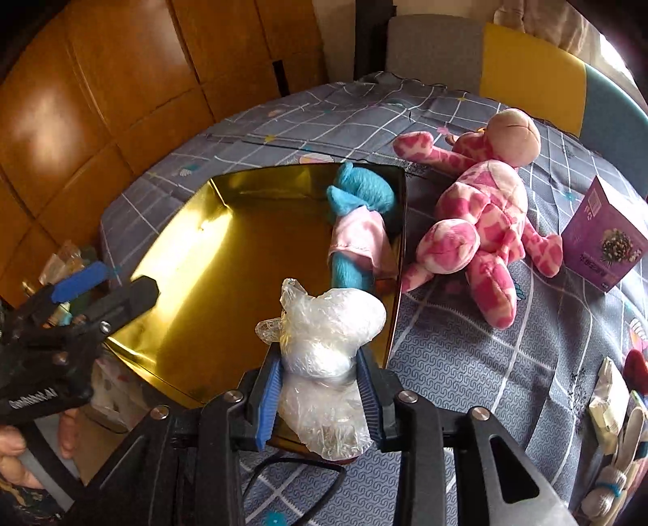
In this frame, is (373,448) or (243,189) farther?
(243,189)

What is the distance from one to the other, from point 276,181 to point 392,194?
163 mm

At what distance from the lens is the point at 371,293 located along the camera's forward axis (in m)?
0.185

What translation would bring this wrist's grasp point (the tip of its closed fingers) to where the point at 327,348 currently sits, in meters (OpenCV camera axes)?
(0.003, -0.007, -0.023)

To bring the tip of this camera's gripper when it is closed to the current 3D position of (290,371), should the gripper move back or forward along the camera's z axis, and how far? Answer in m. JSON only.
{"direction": "back", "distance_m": 0.022}

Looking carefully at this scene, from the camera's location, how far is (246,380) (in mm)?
88

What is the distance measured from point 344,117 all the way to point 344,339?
0.547m

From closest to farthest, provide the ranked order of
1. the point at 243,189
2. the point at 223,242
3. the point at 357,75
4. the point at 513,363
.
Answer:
the point at 513,363 → the point at 223,242 → the point at 243,189 → the point at 357,75

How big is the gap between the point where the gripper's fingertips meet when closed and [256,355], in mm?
98

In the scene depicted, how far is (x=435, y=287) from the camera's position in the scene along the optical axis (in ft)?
0.706

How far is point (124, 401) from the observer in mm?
411

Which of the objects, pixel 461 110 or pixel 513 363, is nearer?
pixel 513 363

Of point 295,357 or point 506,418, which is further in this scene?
point 506,418

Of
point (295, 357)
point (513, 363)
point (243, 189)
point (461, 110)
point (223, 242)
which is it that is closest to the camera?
point (295, 357)

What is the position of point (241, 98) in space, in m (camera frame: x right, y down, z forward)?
(-0.328, -0.780, 0.804)

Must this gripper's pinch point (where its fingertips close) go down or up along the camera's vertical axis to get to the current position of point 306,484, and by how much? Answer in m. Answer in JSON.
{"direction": "down", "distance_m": 0.114}

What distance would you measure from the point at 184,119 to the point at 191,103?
0.071 metres

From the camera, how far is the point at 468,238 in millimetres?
139

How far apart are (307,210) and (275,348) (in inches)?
8.76

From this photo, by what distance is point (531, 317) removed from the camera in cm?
16.9

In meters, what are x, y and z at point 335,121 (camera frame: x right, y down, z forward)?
(0.038, -0.358, 0.471)

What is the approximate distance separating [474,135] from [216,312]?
38.2cm

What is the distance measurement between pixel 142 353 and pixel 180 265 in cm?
12.6

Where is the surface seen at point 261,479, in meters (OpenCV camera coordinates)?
(-0.045, 0.156, 0.148)

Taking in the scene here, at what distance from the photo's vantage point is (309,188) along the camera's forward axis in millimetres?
301

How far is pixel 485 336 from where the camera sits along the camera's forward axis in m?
0.176

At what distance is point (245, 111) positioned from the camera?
26.36 inches
